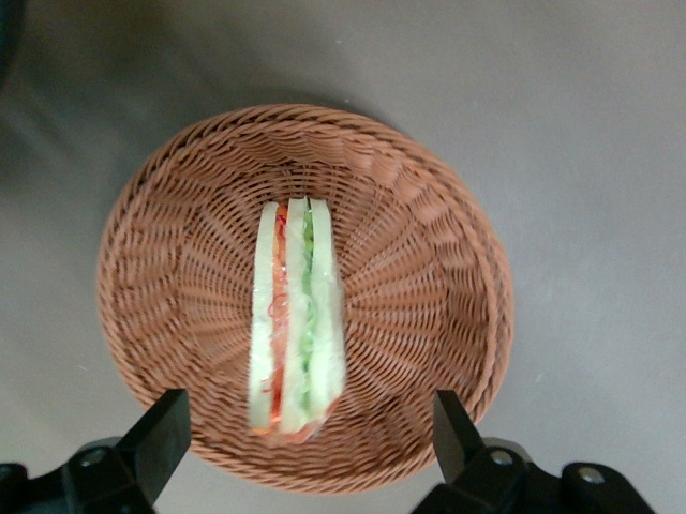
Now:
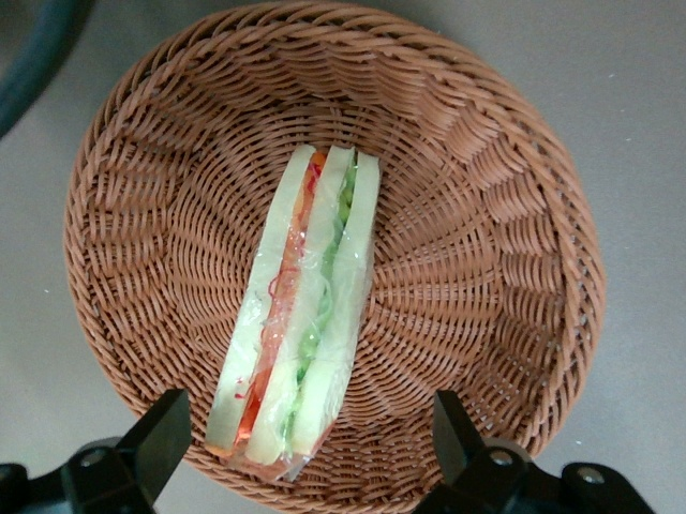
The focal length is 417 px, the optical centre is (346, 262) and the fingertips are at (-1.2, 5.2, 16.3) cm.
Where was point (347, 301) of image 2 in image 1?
[326, 307]
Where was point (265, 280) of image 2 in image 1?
[264, 306]
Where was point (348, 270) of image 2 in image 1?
[322, 285]
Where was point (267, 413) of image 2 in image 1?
[287, 398]
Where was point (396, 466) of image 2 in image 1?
[401, 432]
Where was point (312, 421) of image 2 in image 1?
[321, 395]
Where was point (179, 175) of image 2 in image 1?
[177, 246]
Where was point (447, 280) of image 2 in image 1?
[400, 276]
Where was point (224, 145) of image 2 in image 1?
[208, 215]
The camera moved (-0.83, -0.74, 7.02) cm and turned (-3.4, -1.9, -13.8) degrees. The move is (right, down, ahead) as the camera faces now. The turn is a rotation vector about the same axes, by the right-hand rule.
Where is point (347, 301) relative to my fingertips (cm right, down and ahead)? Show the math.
Same point in image 1: (326, 307)
Lens distortion: small
Without the rotation = (326, 307) rotated by (3.4, 1.9, 13.8) degrees = (333, 278)
Parallax in y = 278 - 301 = -23 px
Pixels from centre = 278 - 262 = 16 px
Depth = (focal length · move down - pixels from centre · move ahead) / parallax = (417 · (-0.74) - 16 · 7.02) / (-23) = (-308.58 - 112.32) / (-23) = -420.9 / (-23) = 18.3 cm
Right of the camera = (x - centre x) · depth / focal length = (347 - 346) · 18.3 / 417 = 0.0 cm
Down from the camera = (y - centre y) · depth / focal length = (301 - 262) · 18.3 / 417 = 1.7 cm
Offset = (right, down, depth) - fingertips = (0.0, 1.7, 18.3) - (-1.2, 5.2, 16.3) = (1.2, -3.5, 2.0) cm
If I closed now, would that point be between the fingertips? no
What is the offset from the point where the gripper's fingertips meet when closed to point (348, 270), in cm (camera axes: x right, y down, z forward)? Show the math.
Same point in image 1: (322, 285)
Lens distortion: small
Without the rotation = (322, 285) rotated by (3.4, 1.9, 13.8) degrees = (334, 256)
Parallax in x = 334 - 348 = -14 px
Pixels from centre = 334 - 346 = -12 px
Depth = (focal length · move right - pixels from centre · move ahead) / parallax = (417 · (-0.83) - (-12) · 7.02) / (-14) = (-346.11 - (-84.24)) / (-14) = -261.87 / (-14) = 18.7 cm
Right of the camera = (x - centre x) · depth / focal length = (348 - 346) · 18.7 / 417 = 0.1 cm
Down from the camera = (y - centre y) · depth / focal length = (270 - 262) · 18.7 / 417 = 0.4 cm
Offset = (right, down, depth) - fingertips = (0.1, 0.4, 18.7) - (-1.2, 5.2, 16.3) = (1.3, -4.8, 2.4) cm
If I closed now, would that point be between the fingertips? no
